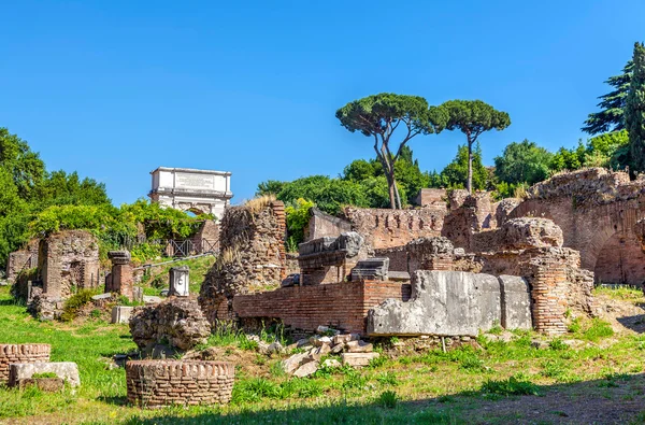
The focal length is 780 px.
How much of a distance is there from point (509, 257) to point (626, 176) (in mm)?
10318

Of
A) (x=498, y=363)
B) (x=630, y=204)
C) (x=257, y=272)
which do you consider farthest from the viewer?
(x=630, y=204)

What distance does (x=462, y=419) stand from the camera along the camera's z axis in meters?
6.96

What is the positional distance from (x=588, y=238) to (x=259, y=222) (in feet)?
41.9

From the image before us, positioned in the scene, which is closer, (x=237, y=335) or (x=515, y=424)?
(x=515, y=424)

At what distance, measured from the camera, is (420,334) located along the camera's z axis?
11289 mm

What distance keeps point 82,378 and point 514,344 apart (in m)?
6.12

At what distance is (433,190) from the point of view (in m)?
50.4

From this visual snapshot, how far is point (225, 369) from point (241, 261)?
6988mm

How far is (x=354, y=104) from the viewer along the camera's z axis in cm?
4491

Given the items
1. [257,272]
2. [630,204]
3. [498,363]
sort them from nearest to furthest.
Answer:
1. [498,363]
2. [257,272]
3. [630,204]

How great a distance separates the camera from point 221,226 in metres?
17.1

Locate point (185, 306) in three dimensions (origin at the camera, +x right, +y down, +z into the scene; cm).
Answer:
(-222, 151, 1265)

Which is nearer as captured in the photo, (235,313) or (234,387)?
(234,387)

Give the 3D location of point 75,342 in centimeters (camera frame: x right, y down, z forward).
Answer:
(-515, 272, 1634)

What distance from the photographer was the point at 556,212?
25531mm

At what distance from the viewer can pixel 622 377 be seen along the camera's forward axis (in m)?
9.13

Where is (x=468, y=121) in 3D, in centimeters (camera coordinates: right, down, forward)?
(873, -547, 4688)

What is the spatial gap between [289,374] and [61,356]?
5.20 metres

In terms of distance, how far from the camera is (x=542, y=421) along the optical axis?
6.79 metres

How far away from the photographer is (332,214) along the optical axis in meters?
44.5

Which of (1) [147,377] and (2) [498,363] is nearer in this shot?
(1) [147,377]

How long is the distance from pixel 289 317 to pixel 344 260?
1302 mm
